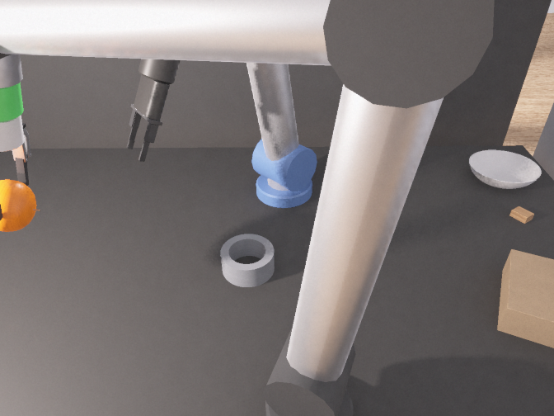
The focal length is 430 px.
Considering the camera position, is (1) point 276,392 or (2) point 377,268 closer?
(2) point 377,268

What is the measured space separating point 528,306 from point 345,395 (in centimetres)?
35.3

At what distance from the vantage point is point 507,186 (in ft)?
3.61

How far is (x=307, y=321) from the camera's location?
19.11 inches

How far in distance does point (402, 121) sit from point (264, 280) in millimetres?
605

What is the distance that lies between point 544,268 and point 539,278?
32 millimetres

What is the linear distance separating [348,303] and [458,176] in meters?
0.87

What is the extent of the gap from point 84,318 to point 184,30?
650mm

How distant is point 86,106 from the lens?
1403 millimetres

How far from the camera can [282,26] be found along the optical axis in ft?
1.02

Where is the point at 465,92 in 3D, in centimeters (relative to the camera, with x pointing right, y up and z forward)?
(56.4, 34.8, 136.1)

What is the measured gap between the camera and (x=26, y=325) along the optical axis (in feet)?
2.59

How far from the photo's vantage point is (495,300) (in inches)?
33.43

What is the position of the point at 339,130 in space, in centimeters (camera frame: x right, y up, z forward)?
(4.9, 6.2, 35.3)

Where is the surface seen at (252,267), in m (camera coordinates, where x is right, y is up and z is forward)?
(-0.048, -0.115, 0.849)

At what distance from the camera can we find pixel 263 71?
0.87m

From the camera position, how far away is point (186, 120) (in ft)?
4.69

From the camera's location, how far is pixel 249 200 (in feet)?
3.65

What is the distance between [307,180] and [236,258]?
0.927 feet

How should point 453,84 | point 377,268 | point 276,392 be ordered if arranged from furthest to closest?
point 276,392 > point 377,268 > point 453,84

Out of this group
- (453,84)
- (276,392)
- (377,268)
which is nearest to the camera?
(453,84)

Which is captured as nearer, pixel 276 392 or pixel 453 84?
pixel 453 84
